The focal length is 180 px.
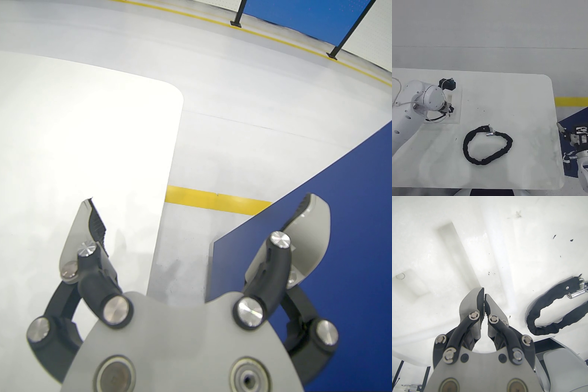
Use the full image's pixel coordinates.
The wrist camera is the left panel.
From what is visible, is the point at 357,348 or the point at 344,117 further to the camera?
the point at 344,117

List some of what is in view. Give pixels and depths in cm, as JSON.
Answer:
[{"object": "blue panel", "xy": [367, 223], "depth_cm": 18.2}, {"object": "table", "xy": [70, 130], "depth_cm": 24.9}]

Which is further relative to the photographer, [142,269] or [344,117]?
[344,117]

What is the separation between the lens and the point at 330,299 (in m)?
0.195

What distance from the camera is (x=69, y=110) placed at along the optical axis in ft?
0.866

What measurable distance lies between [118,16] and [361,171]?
7.625 ft

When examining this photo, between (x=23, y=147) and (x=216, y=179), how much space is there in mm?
862

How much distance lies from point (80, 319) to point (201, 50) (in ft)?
6.441

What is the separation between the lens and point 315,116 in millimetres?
1457

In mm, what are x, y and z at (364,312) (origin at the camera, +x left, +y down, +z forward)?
(-155, 107, 154)

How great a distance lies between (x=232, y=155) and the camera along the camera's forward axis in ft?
3.637

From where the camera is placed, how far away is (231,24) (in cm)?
185.8

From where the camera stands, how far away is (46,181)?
0.690ft

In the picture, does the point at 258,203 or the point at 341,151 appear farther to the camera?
the point at 341,151

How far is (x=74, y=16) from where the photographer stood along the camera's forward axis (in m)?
1.399

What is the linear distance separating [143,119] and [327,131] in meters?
1.661

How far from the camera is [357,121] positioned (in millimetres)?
1581

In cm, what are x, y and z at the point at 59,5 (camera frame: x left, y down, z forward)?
(134.7, -188.0, 145.8)
